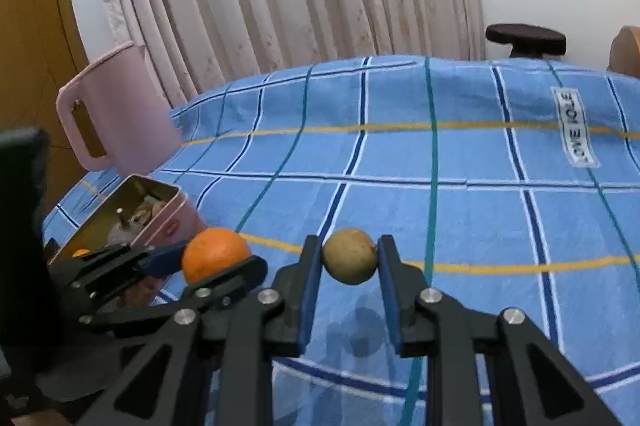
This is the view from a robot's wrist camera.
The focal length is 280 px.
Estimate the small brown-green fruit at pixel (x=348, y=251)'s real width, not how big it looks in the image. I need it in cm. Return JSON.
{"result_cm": 2.3}
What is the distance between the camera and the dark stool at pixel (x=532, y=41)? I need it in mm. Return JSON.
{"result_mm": 1357}
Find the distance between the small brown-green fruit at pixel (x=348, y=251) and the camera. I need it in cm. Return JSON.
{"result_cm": 10.9}
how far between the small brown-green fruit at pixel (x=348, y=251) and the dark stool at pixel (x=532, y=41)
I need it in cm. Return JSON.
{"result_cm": 196.0}
